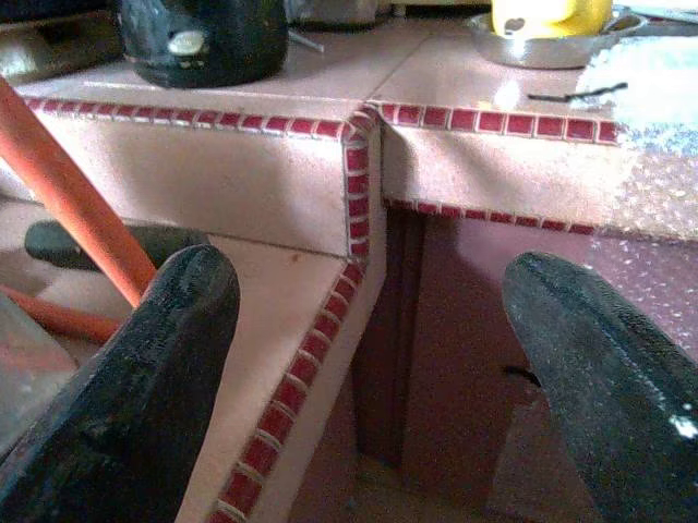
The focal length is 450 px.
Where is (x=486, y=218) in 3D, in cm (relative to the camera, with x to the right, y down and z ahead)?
(10.8, -3.4, 35.3)

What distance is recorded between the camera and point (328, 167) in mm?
319

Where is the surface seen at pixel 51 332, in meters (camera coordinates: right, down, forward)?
(-0.209, 0.050, 0.305)

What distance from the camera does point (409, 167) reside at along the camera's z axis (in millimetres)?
350

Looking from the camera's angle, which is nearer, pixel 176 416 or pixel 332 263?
pixel 176 416

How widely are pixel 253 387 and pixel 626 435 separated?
0.757 feet

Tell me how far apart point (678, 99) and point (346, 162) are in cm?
22.3

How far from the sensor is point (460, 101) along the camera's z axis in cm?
34.0

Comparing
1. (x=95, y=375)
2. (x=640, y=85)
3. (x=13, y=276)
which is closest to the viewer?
(x=95, y=375)

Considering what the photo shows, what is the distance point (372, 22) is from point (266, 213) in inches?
13.96

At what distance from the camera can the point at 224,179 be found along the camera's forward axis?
358 mm

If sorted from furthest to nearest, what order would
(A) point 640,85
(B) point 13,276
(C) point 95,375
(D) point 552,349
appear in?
(B) point 13,276 → (A) point 640,85 → (D) point 552,349 → (C) point 95,375

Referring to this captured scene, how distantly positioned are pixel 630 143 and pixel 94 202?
300mm

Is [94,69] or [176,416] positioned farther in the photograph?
[94,69]

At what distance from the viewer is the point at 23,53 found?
42.3 cm

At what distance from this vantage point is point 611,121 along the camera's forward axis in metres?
0.294

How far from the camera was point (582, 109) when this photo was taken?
1.023 ft

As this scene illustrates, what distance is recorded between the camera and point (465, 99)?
0.345m

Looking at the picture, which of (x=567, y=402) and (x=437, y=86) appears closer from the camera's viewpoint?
(x=567, y=402)

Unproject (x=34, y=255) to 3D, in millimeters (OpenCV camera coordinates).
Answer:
(-257, -5, 354)

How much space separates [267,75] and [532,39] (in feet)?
0.785

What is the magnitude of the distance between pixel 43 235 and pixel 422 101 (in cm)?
31.8

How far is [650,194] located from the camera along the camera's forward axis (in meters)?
0.292
